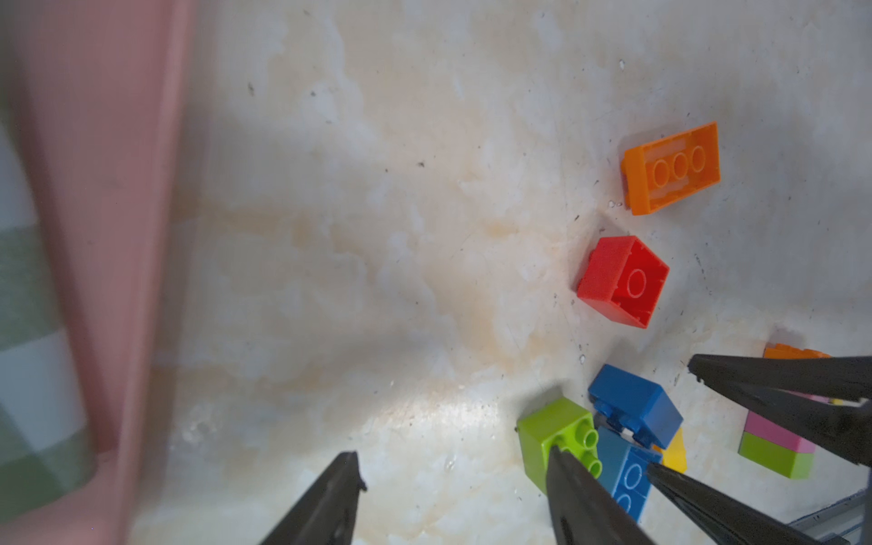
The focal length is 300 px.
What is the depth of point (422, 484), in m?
0.134
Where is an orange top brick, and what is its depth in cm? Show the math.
Location: (670, 167)
Edge pixels: (664, 138), (683, 198)
Size in the image = sqrt((683 - 664)**2 + (198 - 138)**2) = 63 px
True size ~ 3.3 cm
Distance from the camera = focal length * true size / size in the image = 300 * 3.3 / 63 = 15.7 cm
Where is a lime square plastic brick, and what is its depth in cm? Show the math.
Location: (558, 424)
Edge pixels: (522, 454), (597, 432)
Size in the image = sqrt((597 - 522)**2 + (454 - 432)**2) = 78 px
True size ~ 3.6 cm
Distance from the camera = focal length * true size / size in the image = 300 * 3.6 / 78 = 13.8 cm
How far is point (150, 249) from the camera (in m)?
0.088
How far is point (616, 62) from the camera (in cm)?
15.0
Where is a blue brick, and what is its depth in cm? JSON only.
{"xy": [631, 400], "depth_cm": 15.1}
